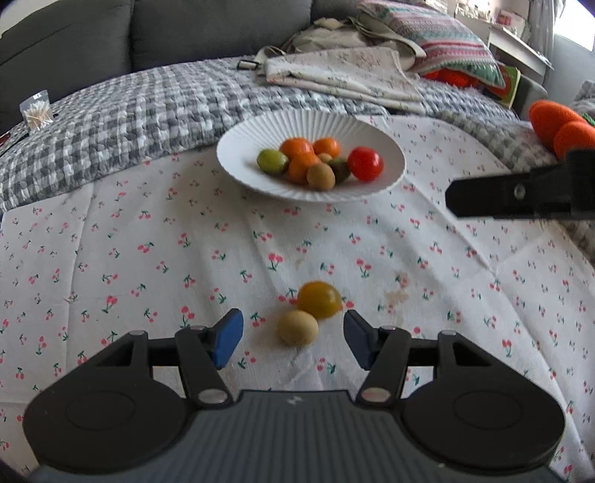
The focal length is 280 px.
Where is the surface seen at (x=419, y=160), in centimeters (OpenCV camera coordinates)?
(18.2, -12.9, 35.7)

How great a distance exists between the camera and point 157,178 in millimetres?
310

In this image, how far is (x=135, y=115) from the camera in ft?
1.061

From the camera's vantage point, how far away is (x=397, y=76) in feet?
1.563

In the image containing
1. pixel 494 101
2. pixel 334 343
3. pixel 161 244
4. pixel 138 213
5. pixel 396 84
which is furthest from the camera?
pixel 494 101

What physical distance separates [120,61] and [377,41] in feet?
2.420

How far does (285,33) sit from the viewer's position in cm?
65.3

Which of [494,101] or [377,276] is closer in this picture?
[377,276]

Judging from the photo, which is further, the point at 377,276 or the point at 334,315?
the point at 377,276

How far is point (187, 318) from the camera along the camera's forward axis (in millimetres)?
197

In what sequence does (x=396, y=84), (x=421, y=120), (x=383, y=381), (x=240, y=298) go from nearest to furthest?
(x=383, y=381) < (x=240, y=298) < (x=421, y=120) < (x=396, y=84)

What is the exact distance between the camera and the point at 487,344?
179 millimetres

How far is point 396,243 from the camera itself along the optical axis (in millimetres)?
252

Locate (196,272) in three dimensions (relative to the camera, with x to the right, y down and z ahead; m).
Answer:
(-0.081, 0.019, 0.223)

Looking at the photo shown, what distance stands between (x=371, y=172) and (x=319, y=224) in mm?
76

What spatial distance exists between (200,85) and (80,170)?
243mm

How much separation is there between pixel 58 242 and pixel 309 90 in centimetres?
43.5

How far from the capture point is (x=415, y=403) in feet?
0.176

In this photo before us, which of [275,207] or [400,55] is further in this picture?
[400,55]

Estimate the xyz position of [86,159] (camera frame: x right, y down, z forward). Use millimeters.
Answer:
(-291, -127, 294)

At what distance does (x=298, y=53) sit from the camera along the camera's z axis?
564 mm

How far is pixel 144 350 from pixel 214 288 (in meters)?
0.136

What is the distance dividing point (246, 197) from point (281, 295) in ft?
0.395
